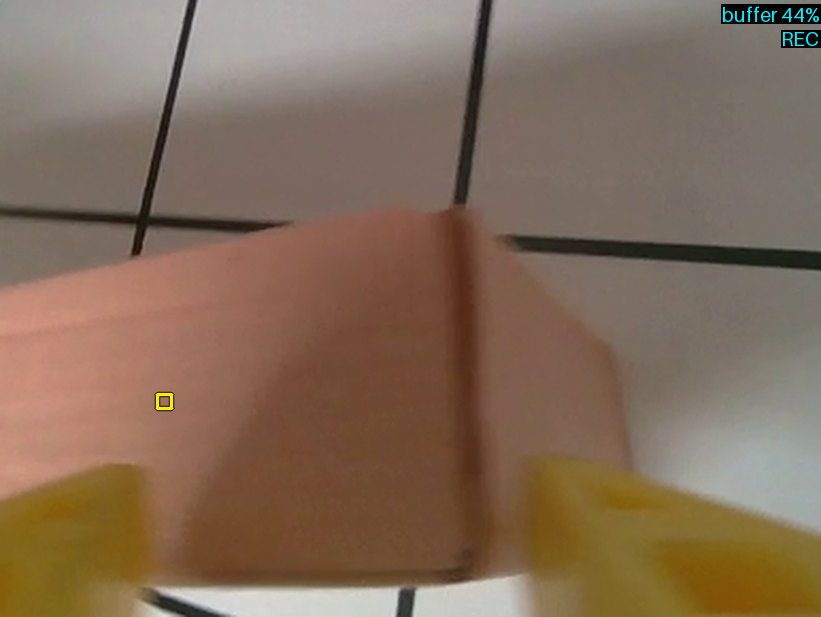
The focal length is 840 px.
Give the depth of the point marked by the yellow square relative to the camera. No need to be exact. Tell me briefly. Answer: The camera is 4 in from the point marked by the yellow square.
